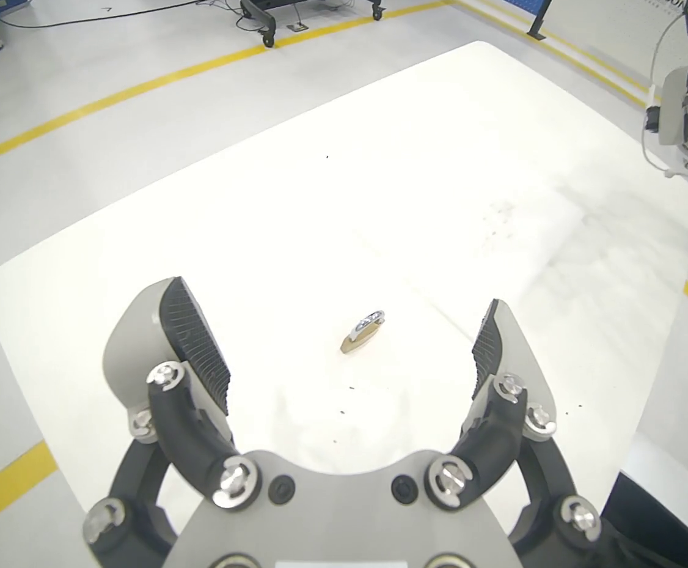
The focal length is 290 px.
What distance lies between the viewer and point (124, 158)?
1.37 m

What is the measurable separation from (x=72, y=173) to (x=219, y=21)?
61.61 inches

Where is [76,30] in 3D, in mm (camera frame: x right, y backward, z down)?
(-1866, -1843, -1761)

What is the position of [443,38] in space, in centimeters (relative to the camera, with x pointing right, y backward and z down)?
(78.1, -219.1, -192.7)

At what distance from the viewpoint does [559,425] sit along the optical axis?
0.29m

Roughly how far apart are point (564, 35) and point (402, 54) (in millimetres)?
1538

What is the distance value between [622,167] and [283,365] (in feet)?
2.25

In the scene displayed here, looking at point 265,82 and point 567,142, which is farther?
point 265,82

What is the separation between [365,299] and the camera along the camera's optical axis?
1.050ft

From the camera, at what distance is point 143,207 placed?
0.34 metres

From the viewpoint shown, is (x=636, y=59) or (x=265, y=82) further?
(x=636, y=59)

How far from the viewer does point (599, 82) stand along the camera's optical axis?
2.17 m

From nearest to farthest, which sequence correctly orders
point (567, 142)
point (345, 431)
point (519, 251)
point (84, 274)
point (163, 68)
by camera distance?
point (345, 431) → point (84, 274) → point (519, 251) → point (567, 142) → point (163, 68)

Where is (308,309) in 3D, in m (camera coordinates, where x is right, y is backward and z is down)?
(-0.037, -0.308, 0.027)

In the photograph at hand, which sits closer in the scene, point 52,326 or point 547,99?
point 52,326

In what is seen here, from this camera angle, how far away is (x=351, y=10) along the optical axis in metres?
2.23

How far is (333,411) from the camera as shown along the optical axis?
0.876 ft

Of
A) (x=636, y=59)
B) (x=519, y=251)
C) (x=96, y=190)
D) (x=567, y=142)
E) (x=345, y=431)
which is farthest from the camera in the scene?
(x=636, y=59)

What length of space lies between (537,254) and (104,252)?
20.54 inches

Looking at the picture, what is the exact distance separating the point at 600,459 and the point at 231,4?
124.57 inches

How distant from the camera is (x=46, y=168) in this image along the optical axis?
130.2 cm

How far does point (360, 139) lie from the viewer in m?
0.44

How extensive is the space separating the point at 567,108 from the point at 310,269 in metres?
0.65
